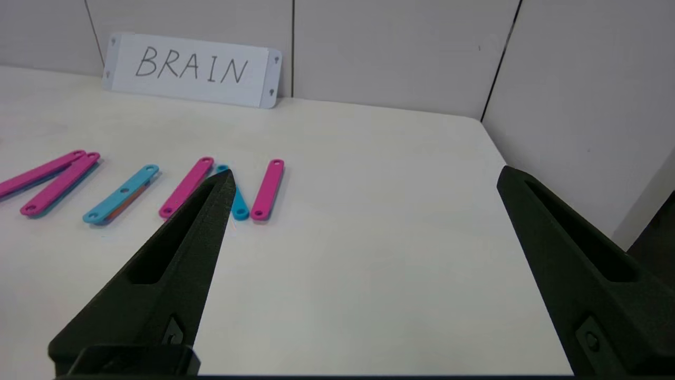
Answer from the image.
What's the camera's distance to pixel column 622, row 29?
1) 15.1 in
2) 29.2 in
1)
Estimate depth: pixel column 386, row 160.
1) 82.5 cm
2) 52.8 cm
2)
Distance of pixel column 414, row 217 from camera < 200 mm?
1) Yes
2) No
2)
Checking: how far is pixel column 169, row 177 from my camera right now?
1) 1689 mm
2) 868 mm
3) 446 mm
3)
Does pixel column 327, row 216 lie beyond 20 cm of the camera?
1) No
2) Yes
2)
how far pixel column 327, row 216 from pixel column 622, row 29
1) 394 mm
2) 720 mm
1)
